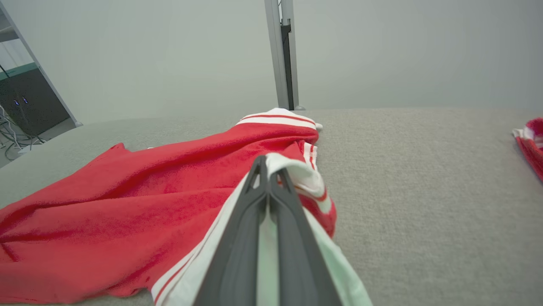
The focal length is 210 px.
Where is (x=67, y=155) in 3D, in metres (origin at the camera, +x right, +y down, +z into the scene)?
(-0.382, 0.010, 0.377)

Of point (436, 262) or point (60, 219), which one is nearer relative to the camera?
point (436, 262)

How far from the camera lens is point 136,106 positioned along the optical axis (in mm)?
820

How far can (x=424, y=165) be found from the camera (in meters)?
0.221

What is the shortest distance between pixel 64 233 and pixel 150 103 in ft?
2.329

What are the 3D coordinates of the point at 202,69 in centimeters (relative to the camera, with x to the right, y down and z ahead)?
(-22.6, -27.0, 68.8)

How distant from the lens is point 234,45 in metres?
0.633

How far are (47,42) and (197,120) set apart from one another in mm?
814

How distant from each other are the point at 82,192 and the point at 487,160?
0.440 meters

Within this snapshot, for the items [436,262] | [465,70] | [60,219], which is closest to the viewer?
[436,262]

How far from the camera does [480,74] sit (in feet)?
1.750

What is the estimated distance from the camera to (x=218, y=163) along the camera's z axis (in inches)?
9.43

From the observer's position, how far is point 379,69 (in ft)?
1.943

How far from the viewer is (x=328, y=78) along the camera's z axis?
639mm

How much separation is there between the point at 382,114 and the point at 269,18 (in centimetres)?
43.3

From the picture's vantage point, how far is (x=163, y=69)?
2.338 ft

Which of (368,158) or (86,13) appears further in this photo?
(86,13)

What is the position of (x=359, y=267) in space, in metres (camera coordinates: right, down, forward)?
(0.064, 0.084, 0.147)

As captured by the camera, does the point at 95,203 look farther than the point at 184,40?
No

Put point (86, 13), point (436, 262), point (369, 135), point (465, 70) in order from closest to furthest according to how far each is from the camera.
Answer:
point (436, 262) < point (369, 135) < point (465, 70) < point (86, 13)

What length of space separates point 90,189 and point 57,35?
0.874 m

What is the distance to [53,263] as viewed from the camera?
0.558 feet

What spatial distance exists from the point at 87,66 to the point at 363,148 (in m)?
0.991
